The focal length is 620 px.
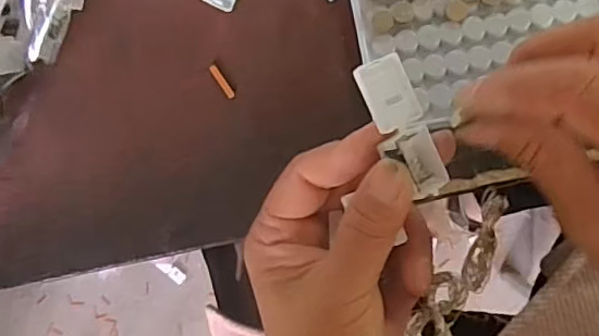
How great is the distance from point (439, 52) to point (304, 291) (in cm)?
15.0

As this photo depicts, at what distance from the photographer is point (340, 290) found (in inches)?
9.33

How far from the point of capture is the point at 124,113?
35.4 cm

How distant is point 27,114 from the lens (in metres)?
0.358

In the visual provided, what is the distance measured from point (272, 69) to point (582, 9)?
0.166 m

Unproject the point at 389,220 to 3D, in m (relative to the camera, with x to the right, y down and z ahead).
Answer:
(0.034, 0.020, 0.233)

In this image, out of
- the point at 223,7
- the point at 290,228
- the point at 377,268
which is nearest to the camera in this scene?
the point at 377,268

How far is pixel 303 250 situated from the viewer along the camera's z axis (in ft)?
0.854

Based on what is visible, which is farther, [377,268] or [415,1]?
[415,1]

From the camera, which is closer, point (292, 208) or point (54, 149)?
point (292, 208)

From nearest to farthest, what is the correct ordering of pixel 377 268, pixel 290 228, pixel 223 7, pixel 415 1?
pixel 377 268, pixel 290 228, pixel 415 1, pixel 223 7

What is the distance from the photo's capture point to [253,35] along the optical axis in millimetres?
355

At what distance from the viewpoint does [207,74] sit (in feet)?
1.160

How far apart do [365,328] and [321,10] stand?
186 millimetres

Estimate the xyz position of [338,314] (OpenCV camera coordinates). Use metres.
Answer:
(0.015, 0.056, 0.237)

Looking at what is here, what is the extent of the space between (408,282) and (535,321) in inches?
6.72

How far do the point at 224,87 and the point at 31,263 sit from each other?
149 mm

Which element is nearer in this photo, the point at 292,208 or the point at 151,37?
the point at 292,208

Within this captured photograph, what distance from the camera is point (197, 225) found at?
1.133 feet

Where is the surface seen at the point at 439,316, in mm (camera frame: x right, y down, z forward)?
(56, 60, 251)

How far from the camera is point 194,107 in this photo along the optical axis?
0.352 meters

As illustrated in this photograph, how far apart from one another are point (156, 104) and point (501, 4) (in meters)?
0.197

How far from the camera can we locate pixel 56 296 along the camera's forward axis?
43.31 inches
